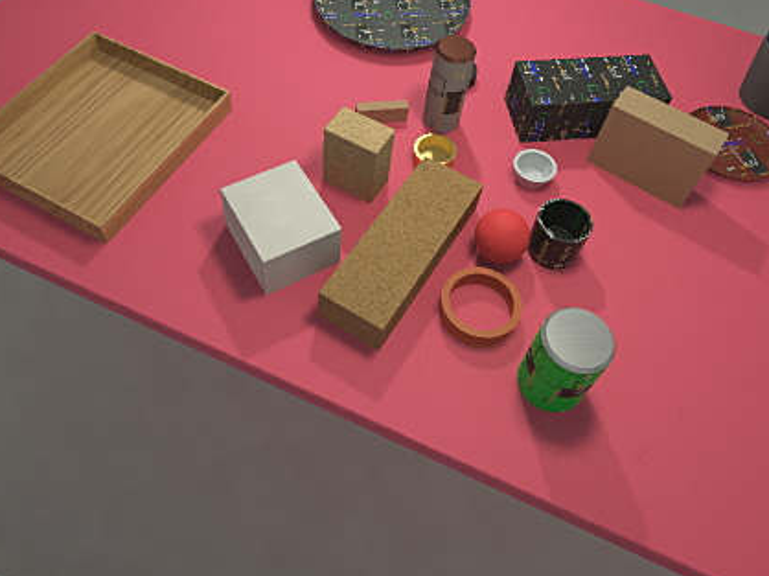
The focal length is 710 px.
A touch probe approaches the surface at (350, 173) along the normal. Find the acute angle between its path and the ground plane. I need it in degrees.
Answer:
0 deg
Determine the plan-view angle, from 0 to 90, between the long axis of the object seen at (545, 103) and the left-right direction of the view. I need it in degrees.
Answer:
9 deg
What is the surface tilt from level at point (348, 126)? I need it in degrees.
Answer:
0 deg
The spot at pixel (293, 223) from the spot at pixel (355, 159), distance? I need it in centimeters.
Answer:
12.5 centimeters
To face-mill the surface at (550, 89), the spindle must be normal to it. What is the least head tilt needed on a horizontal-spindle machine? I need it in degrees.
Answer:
90 deg
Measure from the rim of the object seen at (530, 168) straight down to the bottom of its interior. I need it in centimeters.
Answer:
2.2 centimeters
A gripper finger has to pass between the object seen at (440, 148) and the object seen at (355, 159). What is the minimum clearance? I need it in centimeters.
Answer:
4.5 centimeters
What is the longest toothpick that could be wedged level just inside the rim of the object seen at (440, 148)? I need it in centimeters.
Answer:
4.9 centimeters
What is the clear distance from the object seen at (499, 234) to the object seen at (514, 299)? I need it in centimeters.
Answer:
1.4 centimeters
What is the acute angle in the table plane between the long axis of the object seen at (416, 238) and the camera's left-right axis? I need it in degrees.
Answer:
59 deg
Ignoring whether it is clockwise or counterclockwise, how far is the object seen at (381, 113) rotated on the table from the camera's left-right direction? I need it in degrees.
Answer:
9 deg
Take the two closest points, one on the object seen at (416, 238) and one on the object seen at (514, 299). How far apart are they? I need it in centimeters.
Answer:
2.4 centimeters
